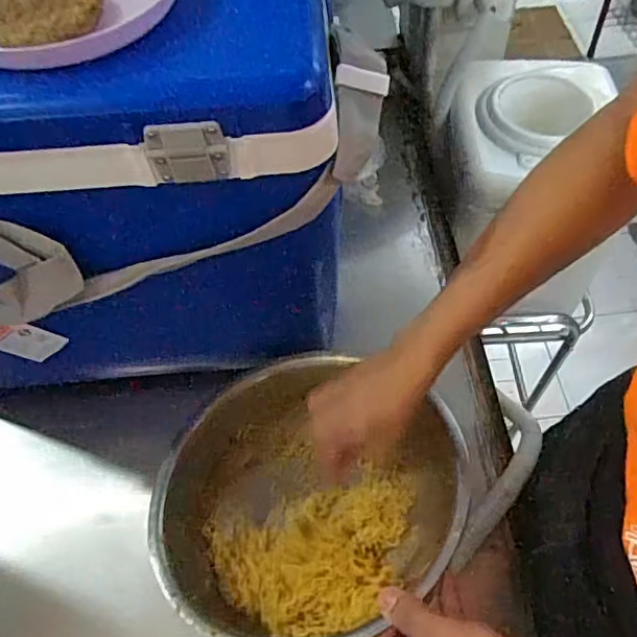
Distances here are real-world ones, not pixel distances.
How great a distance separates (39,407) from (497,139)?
0.667 m

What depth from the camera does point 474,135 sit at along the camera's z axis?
0.830 m

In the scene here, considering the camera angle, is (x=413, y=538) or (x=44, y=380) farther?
(x=44, y=380)

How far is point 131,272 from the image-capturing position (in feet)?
1.665

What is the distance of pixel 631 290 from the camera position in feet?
5.338

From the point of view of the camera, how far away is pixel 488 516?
0.578 metres

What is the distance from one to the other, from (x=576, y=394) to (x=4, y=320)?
1553 mm

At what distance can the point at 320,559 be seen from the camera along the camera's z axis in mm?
534

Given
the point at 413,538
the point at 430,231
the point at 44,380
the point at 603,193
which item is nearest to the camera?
the point at 603,193

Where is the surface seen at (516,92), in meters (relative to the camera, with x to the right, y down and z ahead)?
(0.274, -0.312, 0.836)

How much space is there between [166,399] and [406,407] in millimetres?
341

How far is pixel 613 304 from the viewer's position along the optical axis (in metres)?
1.653

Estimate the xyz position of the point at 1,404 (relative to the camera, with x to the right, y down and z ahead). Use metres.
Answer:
(-0.355, 0.097, 0.687)

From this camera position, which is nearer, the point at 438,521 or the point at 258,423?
the point at 438,521

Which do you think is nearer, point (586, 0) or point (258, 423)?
point (258, 423)

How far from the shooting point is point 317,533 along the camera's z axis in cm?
56.3

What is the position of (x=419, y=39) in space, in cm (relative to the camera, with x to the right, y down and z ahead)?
(15.4, -42.4, 92.8)

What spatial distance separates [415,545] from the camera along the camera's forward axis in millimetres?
552

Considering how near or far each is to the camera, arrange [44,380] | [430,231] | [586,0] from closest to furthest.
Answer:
[44,380] → [430,231] → [586,0]

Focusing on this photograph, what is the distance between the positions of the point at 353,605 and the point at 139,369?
37.2 centimetres

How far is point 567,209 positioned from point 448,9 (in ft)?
1.828

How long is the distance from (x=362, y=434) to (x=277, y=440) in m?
0.188

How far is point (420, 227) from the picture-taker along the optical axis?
829 mm
